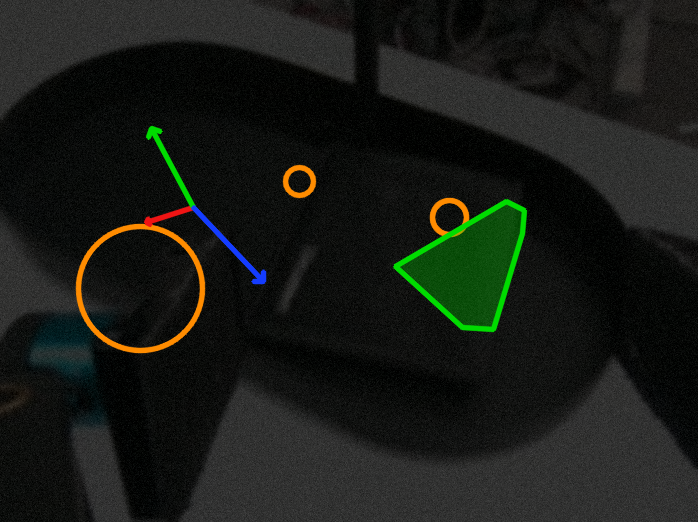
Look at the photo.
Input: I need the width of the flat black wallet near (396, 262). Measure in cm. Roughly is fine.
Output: approx. 9 cm
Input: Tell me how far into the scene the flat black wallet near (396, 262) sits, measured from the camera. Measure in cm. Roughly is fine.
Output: approx. 24 cm
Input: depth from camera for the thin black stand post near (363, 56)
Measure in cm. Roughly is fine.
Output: approx. 26 cm
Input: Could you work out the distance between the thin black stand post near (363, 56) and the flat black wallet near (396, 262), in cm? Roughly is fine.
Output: approx. 10 cm
